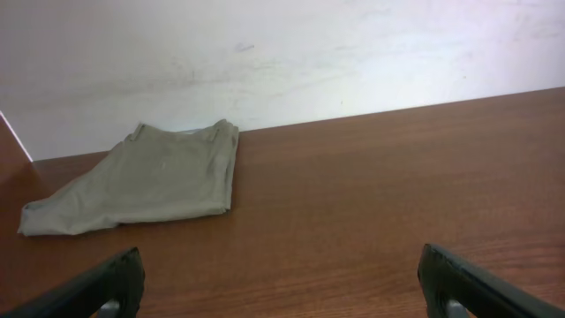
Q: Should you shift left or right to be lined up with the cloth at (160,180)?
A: left
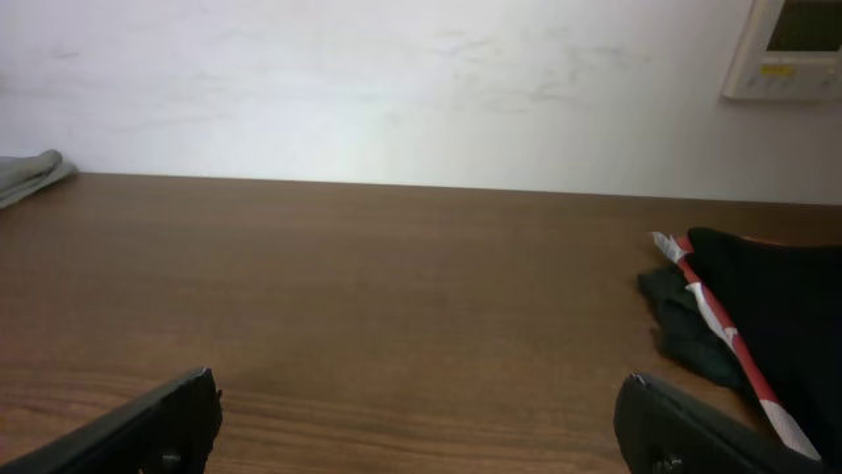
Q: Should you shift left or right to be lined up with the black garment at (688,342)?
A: right
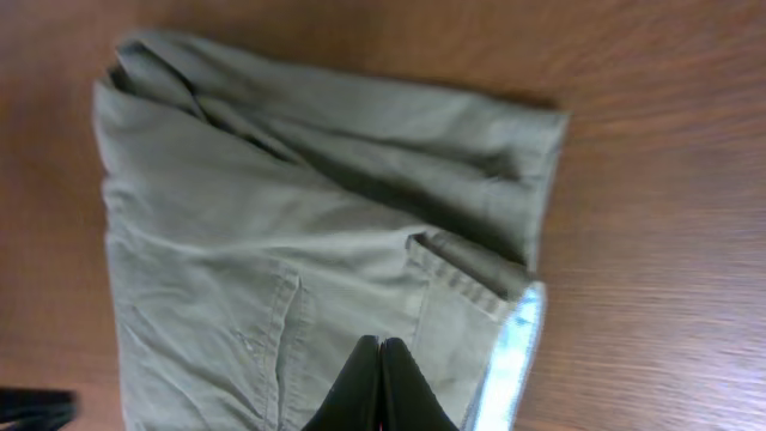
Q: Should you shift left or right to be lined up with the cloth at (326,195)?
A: left
